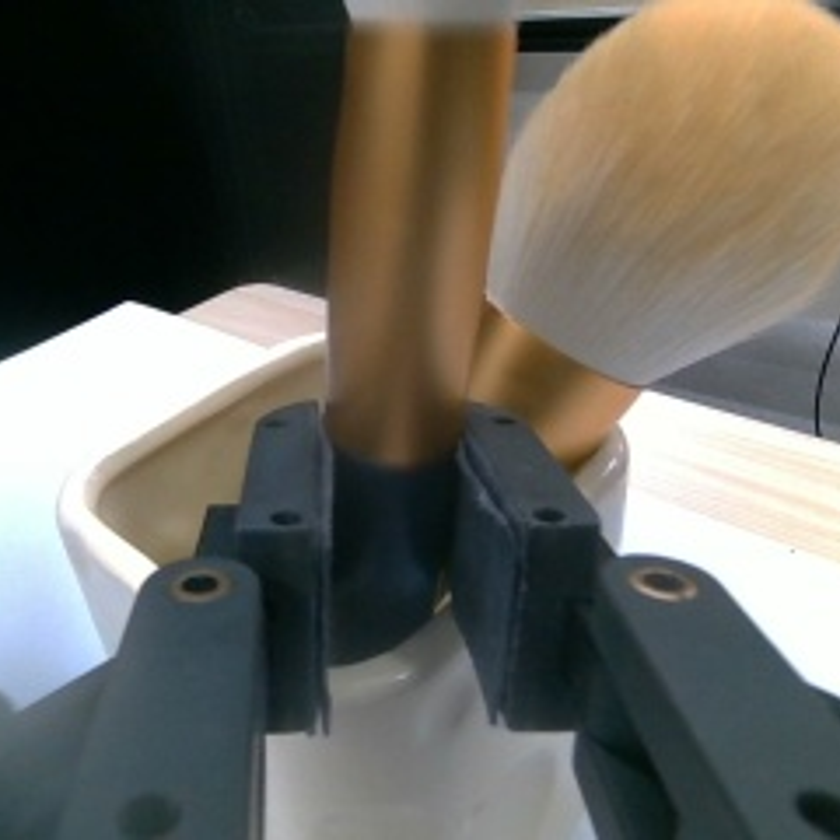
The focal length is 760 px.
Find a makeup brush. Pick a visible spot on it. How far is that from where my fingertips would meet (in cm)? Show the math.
Where the fingertips would meet: at (376, 477), depth ~ 11.2 cm
Makeup brush: at (698, 166), depth ~ 9.0 cm
Ahead = object depth - fingertip depth = 9.0 - 11.2 = -2.2 cm
Right of the fingertips ~ 3.7 cm
Down from the fingertips ~ -3.9 cm
Total distance = sqrt(ahead**2 + right**2 + down**2) = sqrt((-2.2)**2 + 3.7**2 + (-3.9)**2) = 5.8 cm
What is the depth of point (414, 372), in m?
0.080
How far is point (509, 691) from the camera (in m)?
0.079
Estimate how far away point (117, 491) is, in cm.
14.1
